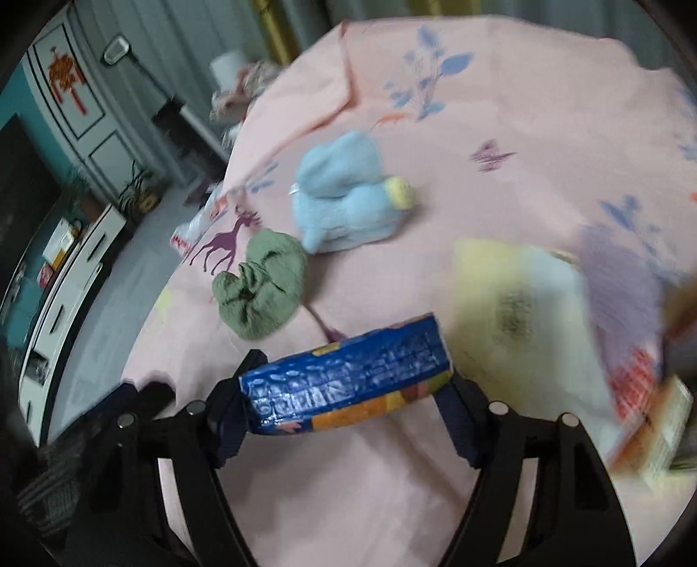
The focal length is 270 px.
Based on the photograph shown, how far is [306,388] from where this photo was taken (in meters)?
0.083

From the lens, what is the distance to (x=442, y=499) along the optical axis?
0.122 m

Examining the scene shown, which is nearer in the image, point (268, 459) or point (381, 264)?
point (268, 459)

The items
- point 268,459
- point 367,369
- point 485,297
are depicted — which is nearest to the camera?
point 367,369

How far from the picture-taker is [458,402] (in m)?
0.077

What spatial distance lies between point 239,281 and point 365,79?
0.452 metres

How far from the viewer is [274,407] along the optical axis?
0.267 feet

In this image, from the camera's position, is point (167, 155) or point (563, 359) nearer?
point (563, 359)

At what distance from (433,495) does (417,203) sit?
0.870 feet

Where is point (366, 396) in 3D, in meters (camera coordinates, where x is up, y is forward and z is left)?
(-0.035, 0.080, -0.005)

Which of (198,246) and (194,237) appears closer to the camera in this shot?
(198,246)

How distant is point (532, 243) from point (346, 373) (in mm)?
222

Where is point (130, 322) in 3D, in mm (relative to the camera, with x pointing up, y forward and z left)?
(-196, 1076, 1187)

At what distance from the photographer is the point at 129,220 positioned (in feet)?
4.853

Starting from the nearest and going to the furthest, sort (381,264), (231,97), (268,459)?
1. (268,459)
2. (381,264)
3. (231,97)

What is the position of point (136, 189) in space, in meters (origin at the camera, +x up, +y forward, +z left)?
(0.755, 1.503, 1.679)

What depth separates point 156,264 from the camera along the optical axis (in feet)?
4.091

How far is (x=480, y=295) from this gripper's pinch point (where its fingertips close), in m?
0.082

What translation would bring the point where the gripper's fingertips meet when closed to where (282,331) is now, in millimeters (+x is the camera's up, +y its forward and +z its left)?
(-2, 93, 59)

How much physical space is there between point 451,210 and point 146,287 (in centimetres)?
154.3

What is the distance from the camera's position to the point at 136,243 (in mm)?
1479

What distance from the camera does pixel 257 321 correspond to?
0.219m

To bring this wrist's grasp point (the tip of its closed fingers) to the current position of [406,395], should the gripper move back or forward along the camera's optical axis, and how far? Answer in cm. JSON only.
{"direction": "back", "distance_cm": 4.7}

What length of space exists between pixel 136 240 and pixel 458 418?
2.190 meters

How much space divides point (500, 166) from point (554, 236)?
0.116m

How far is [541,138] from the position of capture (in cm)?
28.4

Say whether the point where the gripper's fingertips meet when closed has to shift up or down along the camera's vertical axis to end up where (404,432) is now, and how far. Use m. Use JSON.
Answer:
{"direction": "down", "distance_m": 0.060}
